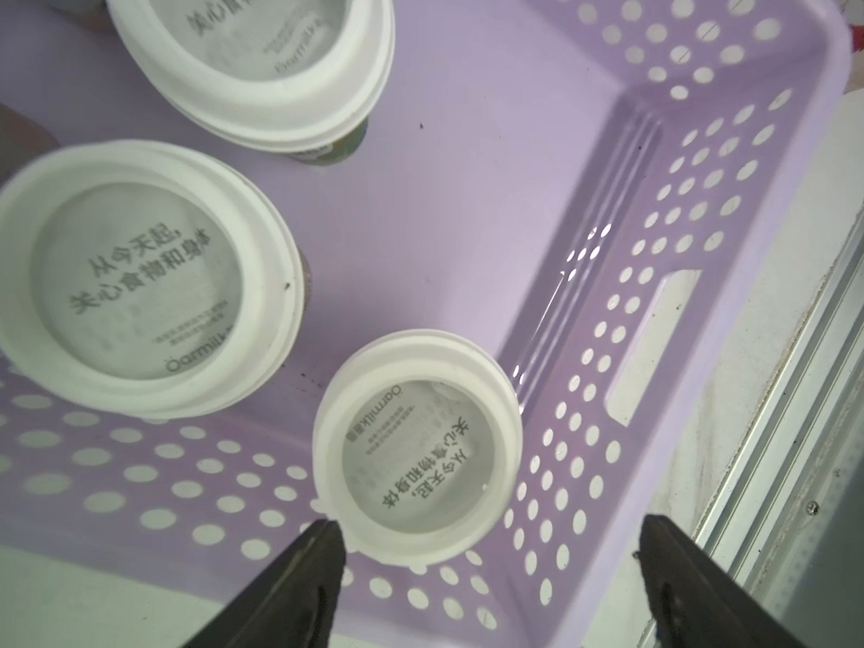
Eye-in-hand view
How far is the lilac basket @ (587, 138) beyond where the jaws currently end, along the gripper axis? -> 15.5cm.
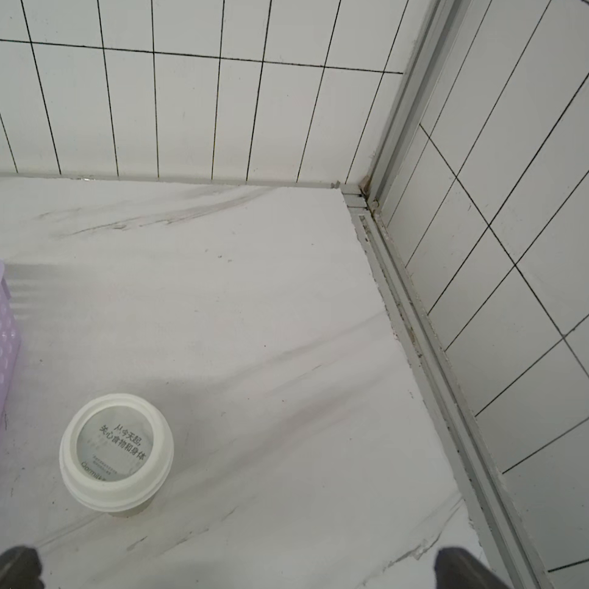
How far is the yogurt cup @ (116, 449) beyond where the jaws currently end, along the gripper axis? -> 14.7cm.
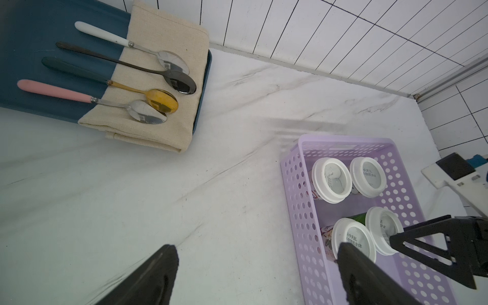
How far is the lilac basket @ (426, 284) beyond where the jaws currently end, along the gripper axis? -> 11.3cm.
